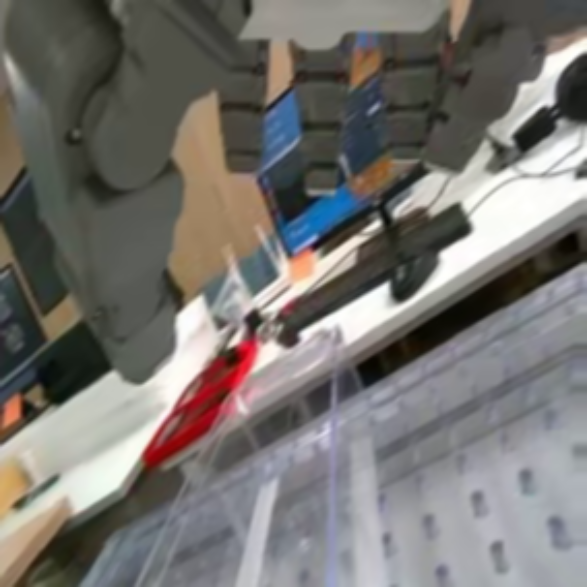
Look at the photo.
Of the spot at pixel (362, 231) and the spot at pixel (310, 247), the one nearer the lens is the spot at pixel (310, 247).
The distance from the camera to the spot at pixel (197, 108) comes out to 263.3 centimetres.
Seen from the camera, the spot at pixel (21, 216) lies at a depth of 117.5 centimetres.
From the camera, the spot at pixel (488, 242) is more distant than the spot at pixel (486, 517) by 41.3 centimetres.
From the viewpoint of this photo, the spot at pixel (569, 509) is 15.1 centimetres away.
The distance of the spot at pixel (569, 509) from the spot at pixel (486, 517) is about 3.4 centimetres.
